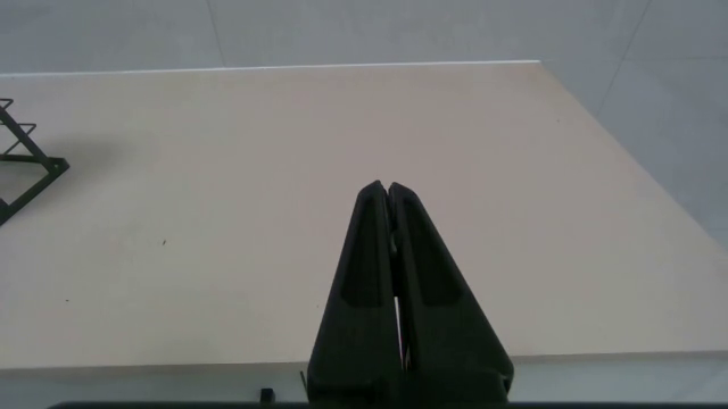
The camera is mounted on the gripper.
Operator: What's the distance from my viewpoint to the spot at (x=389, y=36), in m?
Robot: 0.744m
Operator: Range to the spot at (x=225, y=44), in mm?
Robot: 741mm
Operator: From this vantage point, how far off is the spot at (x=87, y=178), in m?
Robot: 0.476m
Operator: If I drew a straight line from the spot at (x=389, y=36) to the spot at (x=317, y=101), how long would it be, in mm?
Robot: 248mm
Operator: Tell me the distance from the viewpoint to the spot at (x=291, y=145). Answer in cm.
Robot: 52.7cm
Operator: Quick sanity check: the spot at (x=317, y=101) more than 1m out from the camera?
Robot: nope
